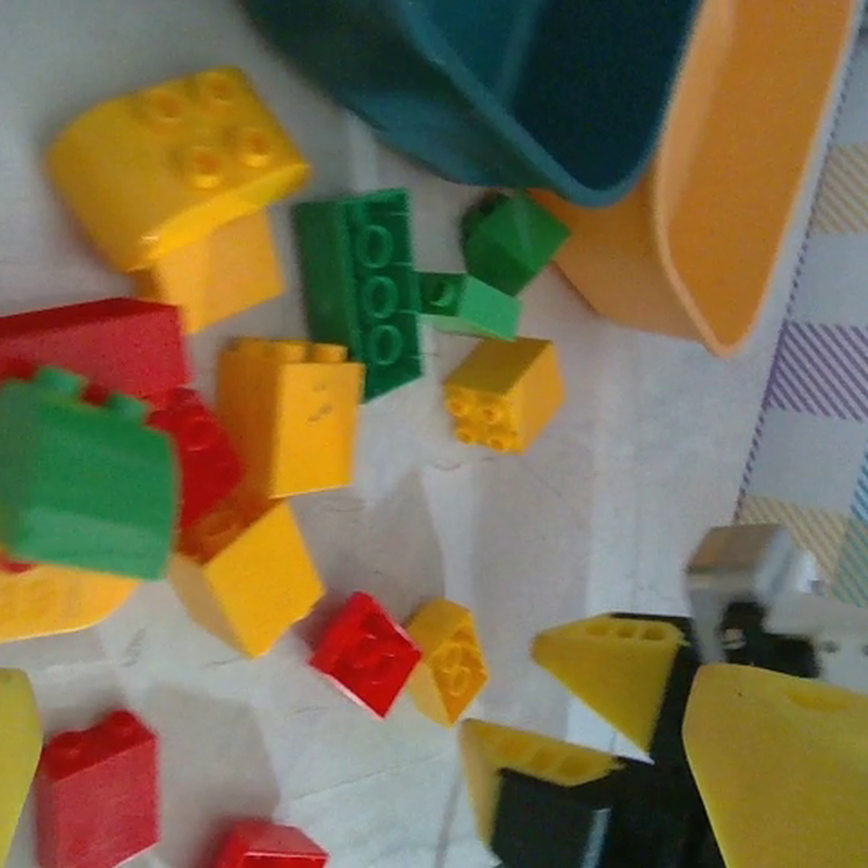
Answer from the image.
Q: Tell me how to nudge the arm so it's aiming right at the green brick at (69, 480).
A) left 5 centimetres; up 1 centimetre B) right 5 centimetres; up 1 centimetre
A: A) left 5 centimetres; up 1 centimetre
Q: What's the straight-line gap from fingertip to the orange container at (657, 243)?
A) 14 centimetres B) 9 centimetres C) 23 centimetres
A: C) 23 centimetres
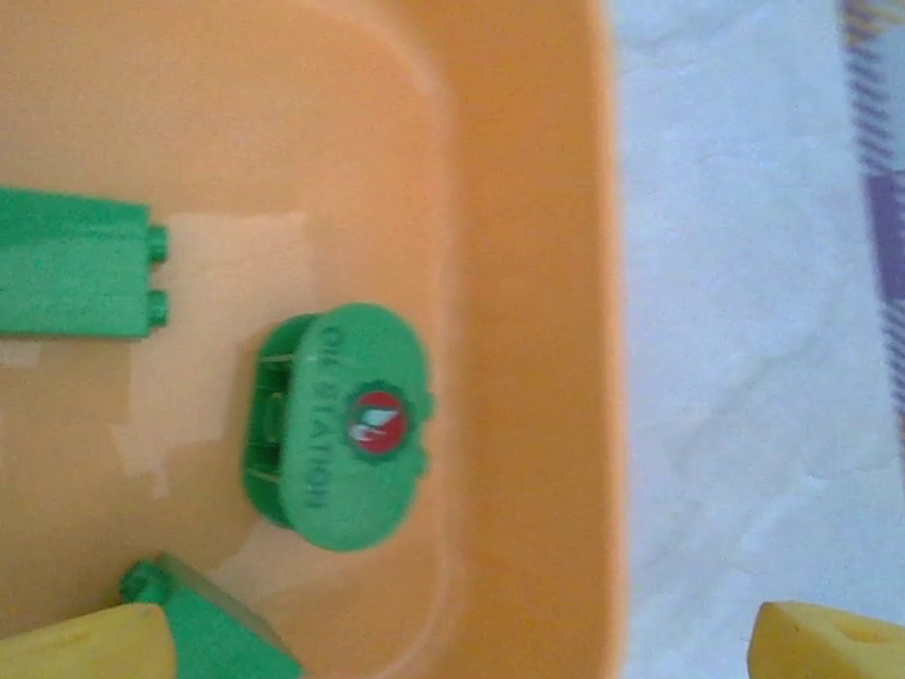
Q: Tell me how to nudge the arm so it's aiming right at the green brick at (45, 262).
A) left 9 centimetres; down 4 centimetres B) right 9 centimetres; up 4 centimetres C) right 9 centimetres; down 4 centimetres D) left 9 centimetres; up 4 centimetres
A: D) left 9 centimetres; up 4 centimetres
